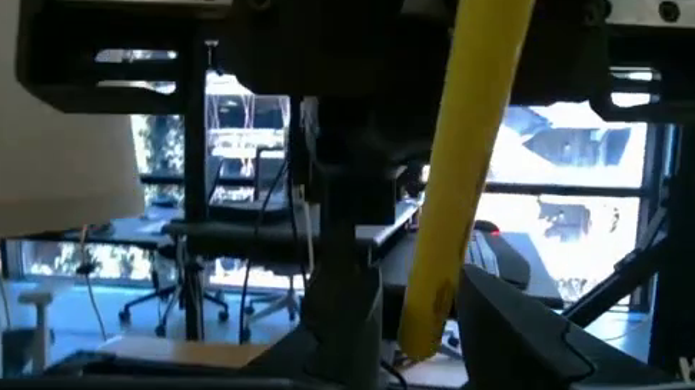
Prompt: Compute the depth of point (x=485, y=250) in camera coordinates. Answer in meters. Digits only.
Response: 1.022

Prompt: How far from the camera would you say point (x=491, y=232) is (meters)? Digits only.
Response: 1.241

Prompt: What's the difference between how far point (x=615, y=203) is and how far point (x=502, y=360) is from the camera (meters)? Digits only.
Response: 2.771

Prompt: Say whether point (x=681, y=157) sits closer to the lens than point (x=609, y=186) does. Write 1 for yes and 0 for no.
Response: 1

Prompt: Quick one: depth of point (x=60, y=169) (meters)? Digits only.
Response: 0.219

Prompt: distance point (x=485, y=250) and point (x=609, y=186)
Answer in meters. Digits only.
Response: 2.284

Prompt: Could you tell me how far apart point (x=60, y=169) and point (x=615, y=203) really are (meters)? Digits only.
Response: 3.203

